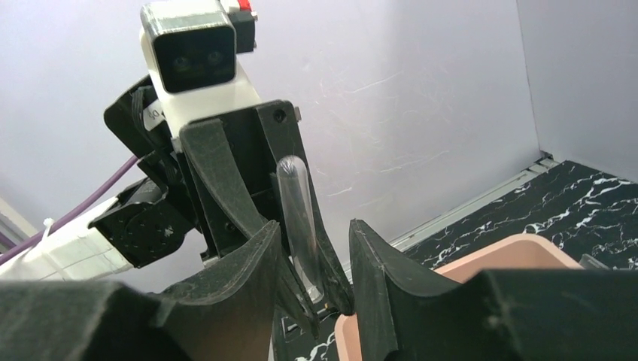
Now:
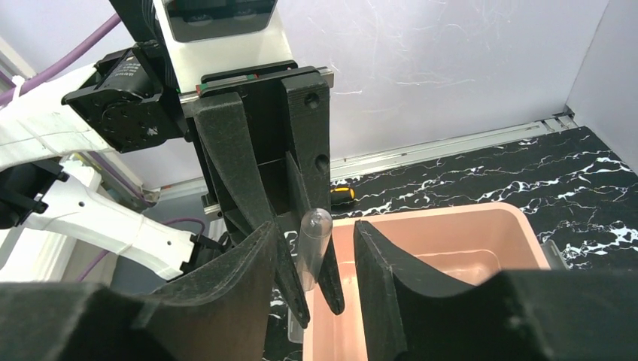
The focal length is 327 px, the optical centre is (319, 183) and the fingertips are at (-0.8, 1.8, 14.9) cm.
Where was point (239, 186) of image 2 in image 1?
[226, 193]
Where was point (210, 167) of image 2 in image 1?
[198, 188]
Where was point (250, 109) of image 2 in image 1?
[232, 138]
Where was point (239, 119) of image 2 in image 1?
[219, 135]
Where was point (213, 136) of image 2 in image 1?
[197, 150]
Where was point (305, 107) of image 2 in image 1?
[275, 122]
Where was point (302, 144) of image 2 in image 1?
[278, 150]
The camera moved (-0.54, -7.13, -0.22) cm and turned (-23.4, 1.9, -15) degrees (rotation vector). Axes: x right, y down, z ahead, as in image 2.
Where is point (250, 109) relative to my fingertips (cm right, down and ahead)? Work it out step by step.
Match in image 1: (232, 138)
Lens distortion: small
Without the rotation = (232, 138) rotated by (23.4, -1.9, 15) degrees = (241, -44)
Shift in y = -44 - 109 = -153 px
Pixels from centre = -44 - 183 = -227 px
Depth = (focal length * move down - pixels from centre * move ahead) / shift = (327 * (-7.13) - (-227) * (-0.22)) / (-153) = (-2331.51 - 49.94) / (-153) = -2381.45 / (-153) = 15.6 cm
Right of the camera = (x - centre x) * depth / focal length = (250 - 319) * 15.6 / 327 = -3.3 cm
Down from the camera = (y - centre y) * depth / focal length = (109 - 183) * 15.6 / 327 = -3.5 cm
Offset = (right, down, depth) - fingertips = (-3.3, -3.5, 15.6) - (-0.8, 1.8, 14.9) = (-2.5, -5.3, 0.7) cm
Would the fingertips close on that exact spot? no
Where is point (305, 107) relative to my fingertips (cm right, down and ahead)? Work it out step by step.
Match in image 1: (275, 122)
Lens distortion: small
Without the rotation = (275, 122) rotated by (23.4, -1.9, 15) degrees = (295, -50)
Shift in y = -50 - 107 = -157 px
Pixels from centre = -50 - 183 = -233 px
Depth = (focal length * move down - pixels from centre * move ahead) / shift = (327 * (-7.13) - (-233) * (-0.22)) / (-157) = (-2331.51 - 51.26) / (-157) = -2382.77 / (-157) = 15.2 cm
Right of the camera = (x - centre x) * depth / focal length = (305 - 319) * 15.2 / 327 = -0.7 cm
Down from the camera = (y - centre y) * depth / focal length = (107 - 183) * 15.2 / 327 = -3.5 cm
Offset = (right, down, depth) - fingertips = (-0.7, -3.5, 15.2) - (-0.8, 1.8, 14.9) = (0.1, -5.3, 0.3) cm
Would the fingertips close on that exact spot? no
